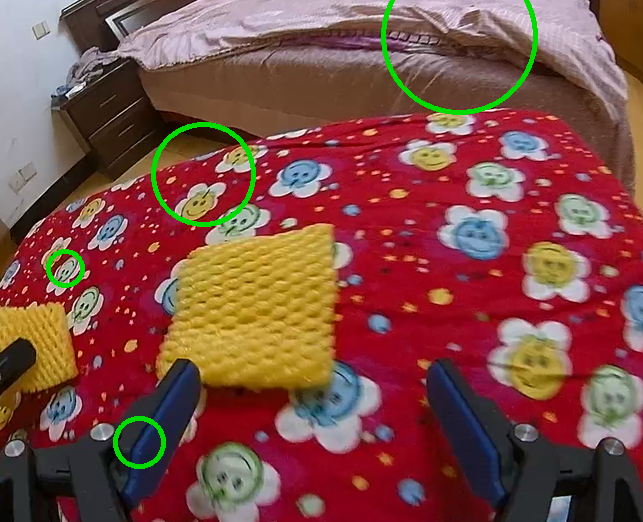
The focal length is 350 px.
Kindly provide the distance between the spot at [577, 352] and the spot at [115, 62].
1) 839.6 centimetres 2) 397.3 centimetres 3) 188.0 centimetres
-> 3
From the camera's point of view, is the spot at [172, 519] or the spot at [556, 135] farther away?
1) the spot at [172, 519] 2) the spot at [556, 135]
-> 2
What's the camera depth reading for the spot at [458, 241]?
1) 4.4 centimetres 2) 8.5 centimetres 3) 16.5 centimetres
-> 3
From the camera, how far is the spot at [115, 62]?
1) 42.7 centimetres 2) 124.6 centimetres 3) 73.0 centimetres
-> 2
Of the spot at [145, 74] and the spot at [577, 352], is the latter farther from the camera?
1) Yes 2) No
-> 2
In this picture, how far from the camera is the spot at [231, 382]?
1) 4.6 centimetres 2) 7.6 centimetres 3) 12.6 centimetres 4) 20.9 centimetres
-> 3
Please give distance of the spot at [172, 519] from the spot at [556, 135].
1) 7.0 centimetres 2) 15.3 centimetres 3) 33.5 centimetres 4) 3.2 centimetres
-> 3
